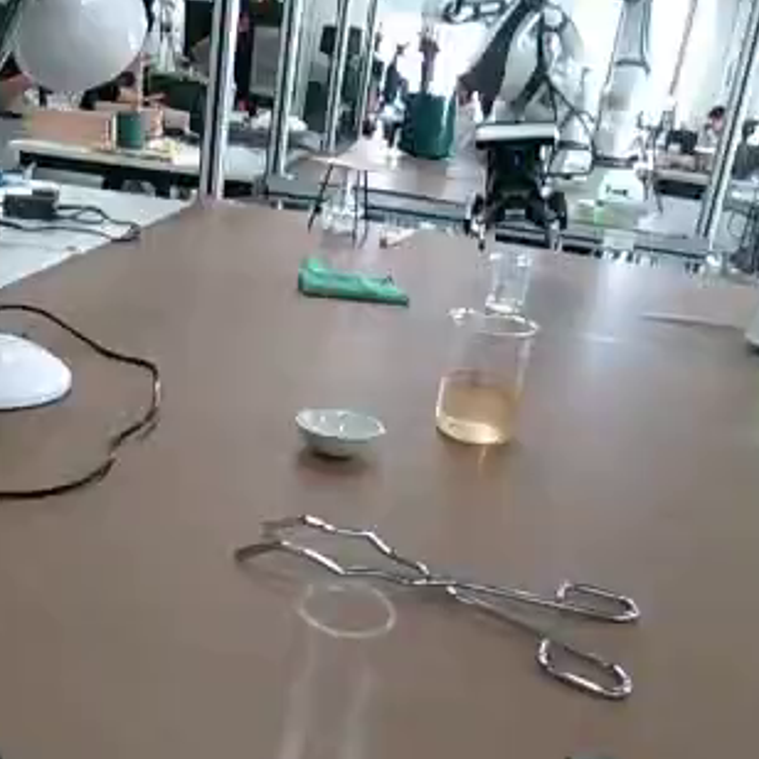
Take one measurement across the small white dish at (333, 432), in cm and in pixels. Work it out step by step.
Physical span: about 6.1 cm
Edges: (301, 434), (383, 434)
Span in the image = 383 - 301 = 82 px
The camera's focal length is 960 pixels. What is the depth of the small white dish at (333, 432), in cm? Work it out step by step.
Distance from the camera = focal length * physical span / span in the image = 960 * 6.1 / 82 = 71.4 cm
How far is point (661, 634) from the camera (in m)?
0.540
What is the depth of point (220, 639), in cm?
48.0
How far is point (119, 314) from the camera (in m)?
1.051
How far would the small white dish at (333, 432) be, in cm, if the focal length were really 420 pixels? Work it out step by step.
Distance from the camera = focal length * physical span / span in the image = 420 * 6.1 / 82 = 31.2 cm
